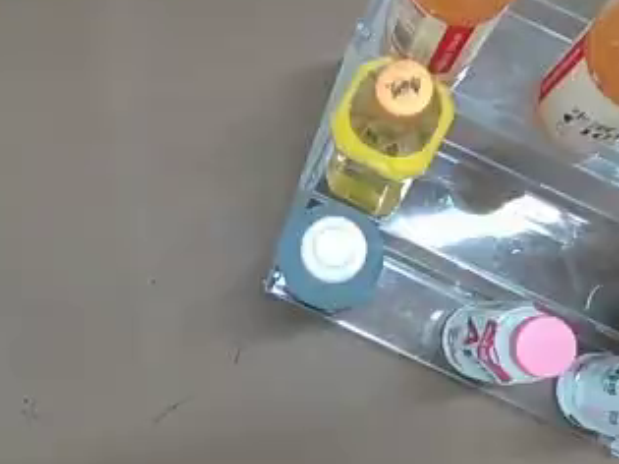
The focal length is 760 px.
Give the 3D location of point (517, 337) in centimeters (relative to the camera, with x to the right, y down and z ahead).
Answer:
(13.1, 6.7, 47.6)

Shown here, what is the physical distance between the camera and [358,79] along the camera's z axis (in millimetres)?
417

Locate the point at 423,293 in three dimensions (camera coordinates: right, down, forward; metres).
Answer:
(0.100, 0.055, 0.669)

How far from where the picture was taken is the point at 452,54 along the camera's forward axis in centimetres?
44.0

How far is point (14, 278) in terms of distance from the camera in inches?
26.57

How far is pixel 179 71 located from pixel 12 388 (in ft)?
1.05

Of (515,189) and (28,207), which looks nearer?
(515,189)

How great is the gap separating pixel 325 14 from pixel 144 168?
213 millimetres

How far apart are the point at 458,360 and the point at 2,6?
512 mm

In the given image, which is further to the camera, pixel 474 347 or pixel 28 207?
pixel 28 207

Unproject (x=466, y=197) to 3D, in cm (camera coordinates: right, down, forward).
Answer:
(13.1, -2.8, 64.2)

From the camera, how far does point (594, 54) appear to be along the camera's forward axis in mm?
388

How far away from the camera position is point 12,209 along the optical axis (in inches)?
26.88

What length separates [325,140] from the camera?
21.84 inches

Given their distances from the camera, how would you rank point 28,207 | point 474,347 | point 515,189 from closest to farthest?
point 474,347 → point 515,189 → point 28,207

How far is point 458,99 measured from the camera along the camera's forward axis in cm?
49.5

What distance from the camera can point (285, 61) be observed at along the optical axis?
2.291 feet

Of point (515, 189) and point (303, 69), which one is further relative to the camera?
point (303, 69)

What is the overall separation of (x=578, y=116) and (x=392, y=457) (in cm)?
35.3

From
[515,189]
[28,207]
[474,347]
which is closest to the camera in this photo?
[474,347]

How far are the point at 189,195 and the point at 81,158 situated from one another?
103mm

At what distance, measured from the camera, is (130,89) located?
69.6 cm

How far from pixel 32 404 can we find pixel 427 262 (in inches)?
14.50
